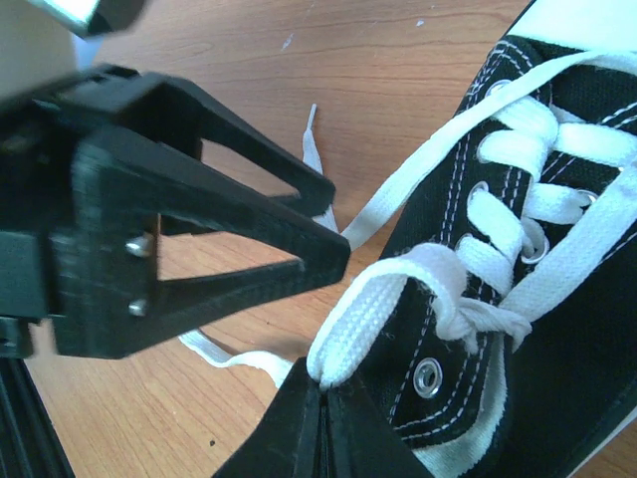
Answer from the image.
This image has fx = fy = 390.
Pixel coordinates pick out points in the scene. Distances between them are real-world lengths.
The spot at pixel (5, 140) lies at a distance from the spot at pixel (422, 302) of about 11.4 cm.
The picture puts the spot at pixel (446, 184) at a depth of 12.4 cm.
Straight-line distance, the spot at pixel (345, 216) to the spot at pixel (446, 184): 6.9 cm.
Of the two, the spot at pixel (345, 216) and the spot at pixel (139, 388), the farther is the spot at pixel (139, 388).
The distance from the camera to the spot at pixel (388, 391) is 10.8 cm.
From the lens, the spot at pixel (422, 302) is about 11.2 cm away.
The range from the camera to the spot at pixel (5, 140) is 9.1 cm.
